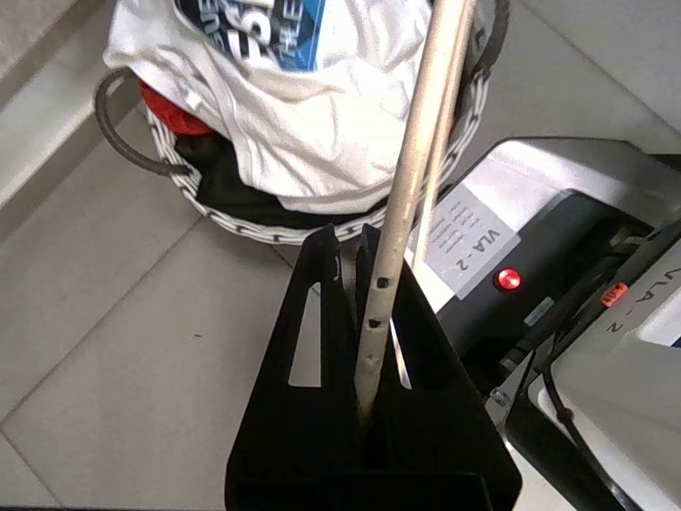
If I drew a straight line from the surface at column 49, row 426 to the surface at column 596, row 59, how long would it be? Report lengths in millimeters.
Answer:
1184 mm
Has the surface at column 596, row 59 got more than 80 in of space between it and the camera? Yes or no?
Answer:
No
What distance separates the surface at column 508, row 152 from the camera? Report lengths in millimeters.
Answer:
617 mm
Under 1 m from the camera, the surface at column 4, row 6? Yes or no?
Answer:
Yes
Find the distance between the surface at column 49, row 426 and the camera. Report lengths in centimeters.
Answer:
88.0 cm
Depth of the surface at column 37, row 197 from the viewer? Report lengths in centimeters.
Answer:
87.8 cm
